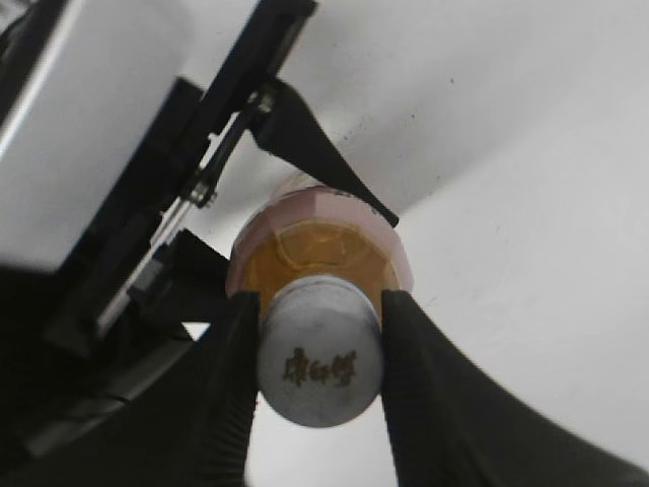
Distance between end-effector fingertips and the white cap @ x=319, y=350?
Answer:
The white cap @ x=319, y=350 is 0.016 m away.
